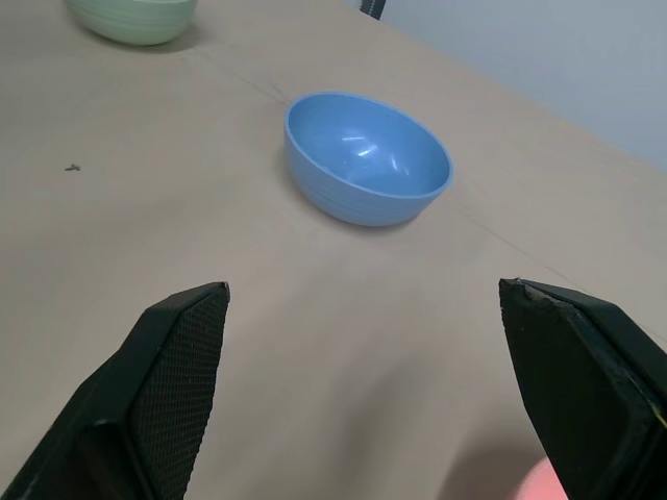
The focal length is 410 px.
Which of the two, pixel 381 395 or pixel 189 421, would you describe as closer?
pixel 189 421

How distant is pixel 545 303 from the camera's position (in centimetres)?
7.9

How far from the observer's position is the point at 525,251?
13.22 inches

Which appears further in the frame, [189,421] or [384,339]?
[384,339]

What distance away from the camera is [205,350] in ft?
0.278

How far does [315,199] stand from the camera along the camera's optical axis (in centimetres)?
27.9

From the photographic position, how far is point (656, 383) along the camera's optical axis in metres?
0.058

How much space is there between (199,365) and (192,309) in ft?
0.039

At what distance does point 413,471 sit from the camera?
19.0 centimetres

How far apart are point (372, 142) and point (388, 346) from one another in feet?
0.586

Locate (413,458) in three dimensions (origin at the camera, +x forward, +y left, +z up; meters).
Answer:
(0.194, -0.040, -0.099)

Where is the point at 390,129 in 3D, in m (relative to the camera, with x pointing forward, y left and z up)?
(0.334, -0.051, 0.098)

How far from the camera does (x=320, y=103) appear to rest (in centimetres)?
31.8

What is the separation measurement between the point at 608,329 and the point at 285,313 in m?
0.176

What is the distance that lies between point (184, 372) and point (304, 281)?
0.173 metres

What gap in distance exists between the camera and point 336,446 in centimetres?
18.6

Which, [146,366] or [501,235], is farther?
[501,235]

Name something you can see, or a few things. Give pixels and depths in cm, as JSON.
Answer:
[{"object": "blue bowl", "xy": [368, 157], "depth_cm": 33.5}]
